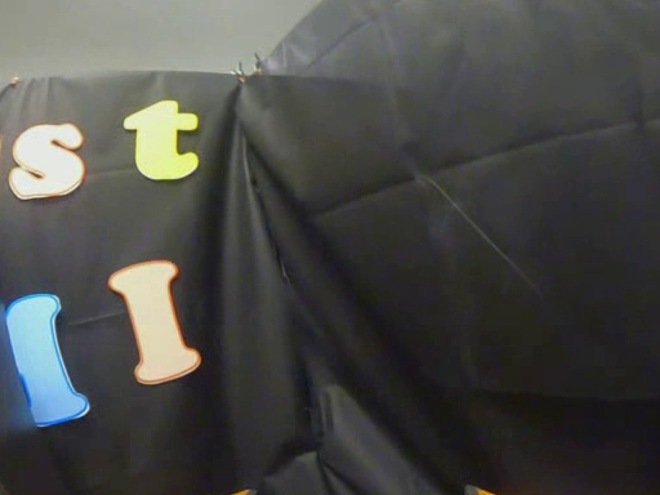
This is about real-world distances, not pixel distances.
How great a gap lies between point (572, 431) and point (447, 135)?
517 mm

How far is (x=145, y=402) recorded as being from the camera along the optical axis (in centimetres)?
80.9

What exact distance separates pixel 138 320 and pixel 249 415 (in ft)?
1.270

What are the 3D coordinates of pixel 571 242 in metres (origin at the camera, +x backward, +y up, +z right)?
(-0.434, 0.018, 0.287)

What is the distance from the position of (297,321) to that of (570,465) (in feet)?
2.390

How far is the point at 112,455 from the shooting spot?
2.332 ft

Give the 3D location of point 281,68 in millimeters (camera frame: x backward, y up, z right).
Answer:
(-1011, 551, -134)

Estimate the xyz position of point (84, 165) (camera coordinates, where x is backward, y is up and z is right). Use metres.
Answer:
(-0.875, 0.259, -0.601)

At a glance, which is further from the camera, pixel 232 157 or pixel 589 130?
pixel 232 157

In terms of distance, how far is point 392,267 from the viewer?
0.693 m

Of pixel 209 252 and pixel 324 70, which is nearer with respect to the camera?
pixel 324 70

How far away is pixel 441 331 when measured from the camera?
24.46 inches

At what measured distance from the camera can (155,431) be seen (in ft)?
2.625

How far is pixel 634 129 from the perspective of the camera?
35.7 centimetres

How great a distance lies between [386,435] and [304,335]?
340 mm

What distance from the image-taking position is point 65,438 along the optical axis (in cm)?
65.4

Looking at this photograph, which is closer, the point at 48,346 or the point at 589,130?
the point at 589,130

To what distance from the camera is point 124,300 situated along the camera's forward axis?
2.814ft

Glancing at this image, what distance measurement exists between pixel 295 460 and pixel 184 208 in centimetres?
80.1

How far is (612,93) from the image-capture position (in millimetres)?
370

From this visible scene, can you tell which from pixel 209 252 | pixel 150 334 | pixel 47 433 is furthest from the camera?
pixel 209 252

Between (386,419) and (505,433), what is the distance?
32.4 cm

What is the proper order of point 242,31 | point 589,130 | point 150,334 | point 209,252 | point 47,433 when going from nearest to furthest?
1. point 589,130
2. point 47,433
3. point 150,334
4. point 209,252
5. point 242,31
